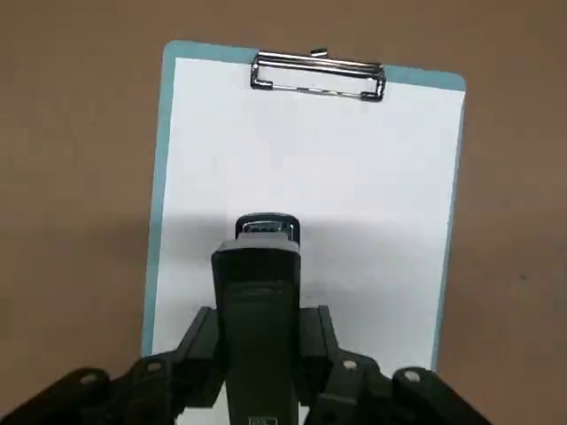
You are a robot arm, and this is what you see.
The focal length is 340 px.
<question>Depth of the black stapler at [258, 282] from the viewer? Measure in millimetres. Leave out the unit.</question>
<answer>114</answer>
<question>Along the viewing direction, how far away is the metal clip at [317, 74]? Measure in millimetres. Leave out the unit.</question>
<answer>244</answer>
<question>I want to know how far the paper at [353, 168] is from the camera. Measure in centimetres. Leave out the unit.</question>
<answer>25.0</answer>
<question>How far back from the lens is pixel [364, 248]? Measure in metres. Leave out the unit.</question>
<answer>0.254</answer>
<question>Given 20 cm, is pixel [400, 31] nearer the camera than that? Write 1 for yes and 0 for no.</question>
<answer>0</answer>
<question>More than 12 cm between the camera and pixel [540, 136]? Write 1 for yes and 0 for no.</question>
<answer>1</answer>
